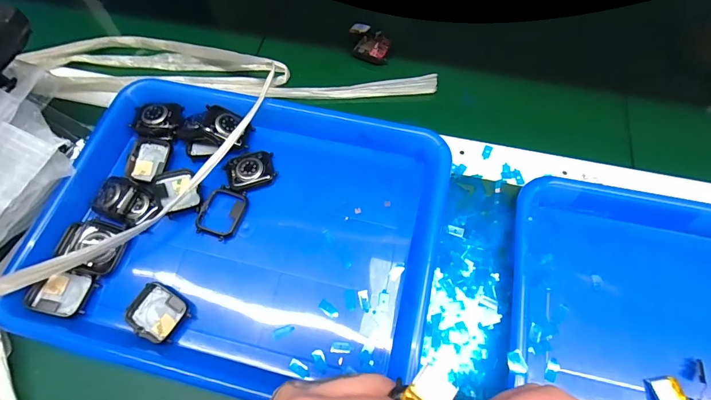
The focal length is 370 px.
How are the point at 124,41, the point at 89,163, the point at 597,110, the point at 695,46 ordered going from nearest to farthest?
the point at 89,163 < the point at 124,41 < the point at 695,46 < the point at 597,110

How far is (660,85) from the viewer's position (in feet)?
3.417

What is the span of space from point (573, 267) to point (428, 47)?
3.029 feet

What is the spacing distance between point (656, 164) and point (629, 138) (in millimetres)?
102

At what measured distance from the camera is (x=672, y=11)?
0.962 meters

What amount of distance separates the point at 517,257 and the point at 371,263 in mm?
119

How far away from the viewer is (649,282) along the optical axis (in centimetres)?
31.6

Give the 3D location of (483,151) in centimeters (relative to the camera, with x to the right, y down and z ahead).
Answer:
(12.7, -4.8, 36.6)

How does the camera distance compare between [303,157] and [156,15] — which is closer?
[303,157]

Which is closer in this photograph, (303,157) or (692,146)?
(303,157)

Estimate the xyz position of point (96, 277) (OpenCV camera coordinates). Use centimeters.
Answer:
(-21.5, 6.4, 30.7)

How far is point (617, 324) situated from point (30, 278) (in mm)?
474

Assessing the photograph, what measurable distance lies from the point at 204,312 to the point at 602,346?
322 mm

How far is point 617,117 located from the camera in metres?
1.133

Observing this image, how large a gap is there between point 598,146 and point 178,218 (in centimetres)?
128.7

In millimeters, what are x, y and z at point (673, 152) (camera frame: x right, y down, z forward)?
(914, -136, 1062)

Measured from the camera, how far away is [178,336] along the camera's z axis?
0.962ft

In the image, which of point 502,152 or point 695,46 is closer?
point 502,152

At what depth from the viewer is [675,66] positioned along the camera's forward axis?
100.7 cm

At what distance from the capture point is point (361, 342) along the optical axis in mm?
293

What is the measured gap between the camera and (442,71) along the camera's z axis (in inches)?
44.42

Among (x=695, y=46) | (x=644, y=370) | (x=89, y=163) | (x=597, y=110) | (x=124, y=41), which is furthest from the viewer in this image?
(x=597, y=110)

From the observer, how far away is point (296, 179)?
1.146 ft
